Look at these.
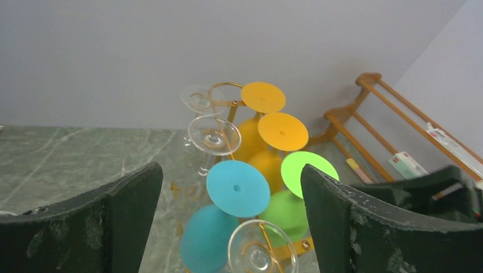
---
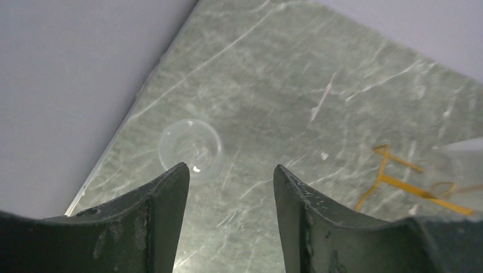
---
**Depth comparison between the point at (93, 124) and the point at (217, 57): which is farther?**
the point at (217, 57)

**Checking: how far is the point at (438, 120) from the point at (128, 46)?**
54.5 cm

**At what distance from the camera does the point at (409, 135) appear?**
43.6 cm

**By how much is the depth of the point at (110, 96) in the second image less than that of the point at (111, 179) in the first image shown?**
22.3 cm

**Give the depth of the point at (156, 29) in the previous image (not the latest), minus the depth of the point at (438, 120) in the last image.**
10.2 cm

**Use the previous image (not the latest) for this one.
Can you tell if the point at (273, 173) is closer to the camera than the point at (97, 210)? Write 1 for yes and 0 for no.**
0

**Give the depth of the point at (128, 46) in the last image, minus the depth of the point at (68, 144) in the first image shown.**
-26.6 cm

